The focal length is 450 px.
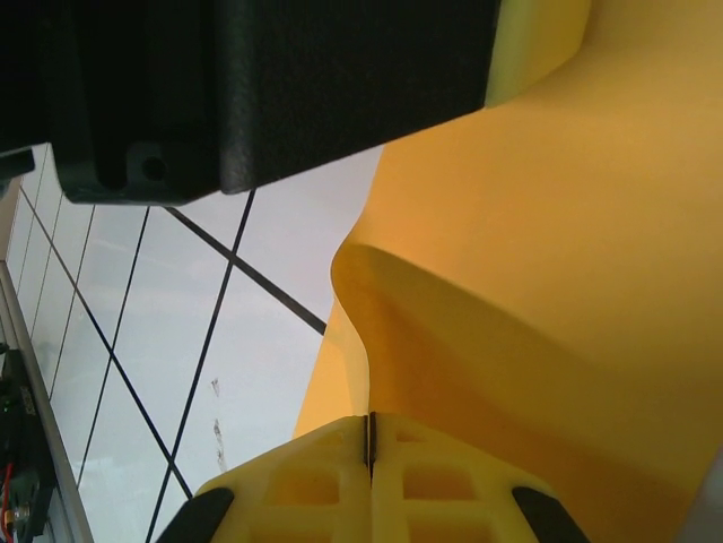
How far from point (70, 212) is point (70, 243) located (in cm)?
2.9

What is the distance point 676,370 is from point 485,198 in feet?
0.170

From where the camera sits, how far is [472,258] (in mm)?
107

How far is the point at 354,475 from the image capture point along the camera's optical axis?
0.066 metres

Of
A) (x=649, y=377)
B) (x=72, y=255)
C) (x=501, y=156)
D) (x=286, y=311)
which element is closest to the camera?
(x=649, y=377)

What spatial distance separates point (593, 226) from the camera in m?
0.088

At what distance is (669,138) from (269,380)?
0.132 metres

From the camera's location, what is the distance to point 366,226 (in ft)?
0.433

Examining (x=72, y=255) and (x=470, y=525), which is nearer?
(x=470, y=525)

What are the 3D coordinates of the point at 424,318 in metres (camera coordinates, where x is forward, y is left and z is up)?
(0.117, -0.017, -0.011)

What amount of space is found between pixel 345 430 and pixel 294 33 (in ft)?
0.211

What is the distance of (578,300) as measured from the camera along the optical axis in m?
0.089

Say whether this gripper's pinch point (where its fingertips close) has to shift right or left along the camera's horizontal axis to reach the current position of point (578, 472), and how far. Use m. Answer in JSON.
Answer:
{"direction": "right", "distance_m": 0.040}

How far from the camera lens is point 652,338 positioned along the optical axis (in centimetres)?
8.0

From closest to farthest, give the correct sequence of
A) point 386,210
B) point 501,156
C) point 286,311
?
point 501,156
point 386,210
point 286,311

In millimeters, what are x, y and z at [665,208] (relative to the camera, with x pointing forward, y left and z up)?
(80, -55, 12)

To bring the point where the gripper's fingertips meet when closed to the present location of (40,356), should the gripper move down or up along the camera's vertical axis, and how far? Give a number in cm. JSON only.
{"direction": "down", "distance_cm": 3.7}

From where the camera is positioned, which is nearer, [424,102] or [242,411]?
[424,102]

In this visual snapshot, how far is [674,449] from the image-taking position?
7.6 cm

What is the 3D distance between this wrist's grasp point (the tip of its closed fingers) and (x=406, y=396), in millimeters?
29

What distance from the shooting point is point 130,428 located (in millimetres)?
238

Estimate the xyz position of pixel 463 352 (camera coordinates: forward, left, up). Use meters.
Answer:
(0.108, -0.025, -0.018)

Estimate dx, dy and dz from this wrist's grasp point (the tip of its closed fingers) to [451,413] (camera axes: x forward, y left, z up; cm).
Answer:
(1.7, -2.0, 0.1)

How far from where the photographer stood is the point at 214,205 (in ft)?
0.644

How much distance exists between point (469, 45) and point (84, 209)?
14.30 inches

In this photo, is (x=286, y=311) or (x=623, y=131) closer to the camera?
(x=623, y=131)

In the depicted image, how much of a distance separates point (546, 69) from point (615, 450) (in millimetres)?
69
